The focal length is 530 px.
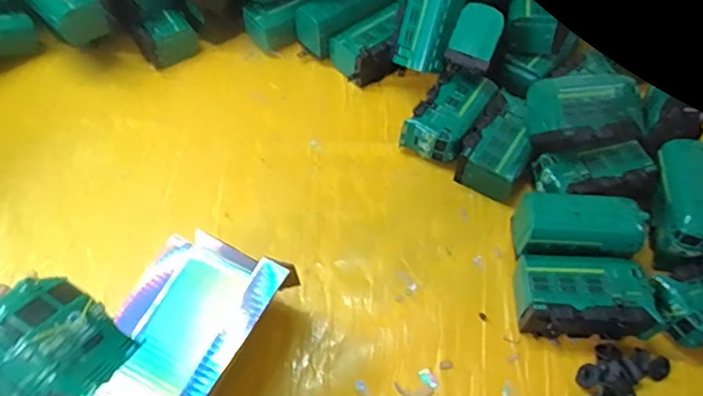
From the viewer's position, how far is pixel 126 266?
1.407 ft

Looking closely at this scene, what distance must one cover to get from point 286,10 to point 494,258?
32.7 cm

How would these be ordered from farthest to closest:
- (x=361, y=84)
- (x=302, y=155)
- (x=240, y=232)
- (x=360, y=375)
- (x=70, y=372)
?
(x=361, y=84) → (x=302, y=155) → (x=240, y=232) → (x=360, y=375) → (x=70, y=372)

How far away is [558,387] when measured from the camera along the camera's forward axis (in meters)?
0.373

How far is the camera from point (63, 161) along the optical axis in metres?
0.494

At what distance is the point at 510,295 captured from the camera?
41.7 cm

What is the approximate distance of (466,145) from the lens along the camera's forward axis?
455mm

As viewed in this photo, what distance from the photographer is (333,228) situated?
45.4 cm

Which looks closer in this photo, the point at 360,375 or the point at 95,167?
the point at 360,375

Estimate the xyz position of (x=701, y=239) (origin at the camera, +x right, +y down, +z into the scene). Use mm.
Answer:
(264, 32, 399)

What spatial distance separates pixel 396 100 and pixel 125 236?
28.4cm

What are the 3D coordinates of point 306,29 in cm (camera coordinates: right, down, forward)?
(-4.8, -17.9, 56.0)

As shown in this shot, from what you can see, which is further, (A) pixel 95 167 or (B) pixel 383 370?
(A) pixel 95 167

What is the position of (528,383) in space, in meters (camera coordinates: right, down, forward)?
(0.127, 0.132, 0.378)

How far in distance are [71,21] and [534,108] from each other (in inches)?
16.91

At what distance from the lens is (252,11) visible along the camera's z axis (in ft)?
1.798

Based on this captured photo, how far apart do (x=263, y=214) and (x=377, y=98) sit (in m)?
0.174

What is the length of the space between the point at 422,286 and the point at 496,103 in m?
0.181

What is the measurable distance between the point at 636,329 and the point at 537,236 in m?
0.095

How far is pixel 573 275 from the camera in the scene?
1.262ft

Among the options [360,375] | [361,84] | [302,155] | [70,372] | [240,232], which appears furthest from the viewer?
[361,84]

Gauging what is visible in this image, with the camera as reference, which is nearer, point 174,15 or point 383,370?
point 383,370

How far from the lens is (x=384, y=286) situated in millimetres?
424
